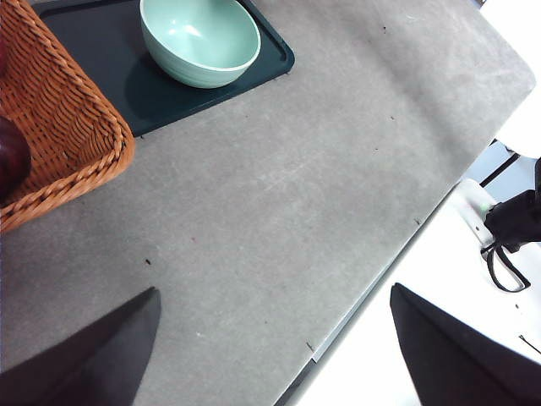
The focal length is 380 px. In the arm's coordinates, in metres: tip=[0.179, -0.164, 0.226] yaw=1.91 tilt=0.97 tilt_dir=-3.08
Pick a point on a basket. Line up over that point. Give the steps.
Basket: at (59, 127)
Going straight down, the gripper lands at: (178, 382)
Gap right in the image: about -0.123 m
Gap up in the image: about 0.178 m
Image right, in the arm's axes = (cos(yaw), sin(yaw)) = (cos(1.91), sin(1.91)) = (-0.333, 0.943)
Image up, in the arm's axes = (-sin(yaw), cos(yaw)) = (-0.943, -0.333)
Move = gap right * image right + gap up * image up = -0.123 * (-0.333, 0.943) + 0.178 * (-0.943, -0.333) = (-0.127, -0.175) m
New position = tip + move = (0.179, -0.164) + (-0.127, -0.175) = (0.052, -0.339) m
Length of the move = sqrt((-0.127)^2 + (-0.175)^2) = 0.216 m
Lined up to begin with (within 0.02 m)? 0.216 >= 0.02, so no
